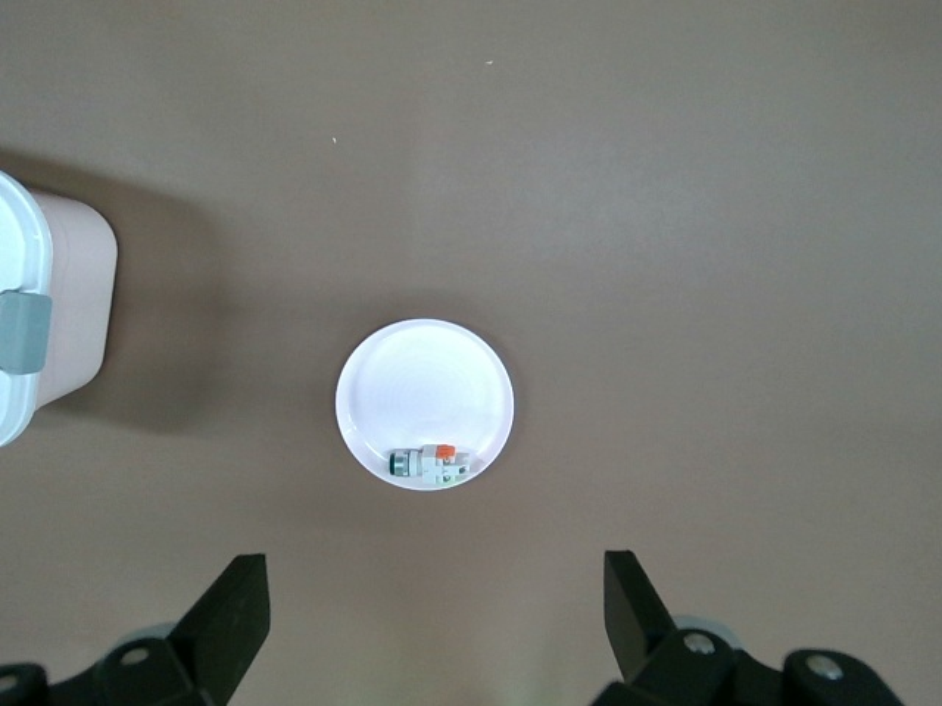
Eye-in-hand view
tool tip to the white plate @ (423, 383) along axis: 43 cm.
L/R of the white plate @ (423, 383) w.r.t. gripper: Left.
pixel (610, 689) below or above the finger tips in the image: Below.
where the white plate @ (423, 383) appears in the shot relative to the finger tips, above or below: Above.
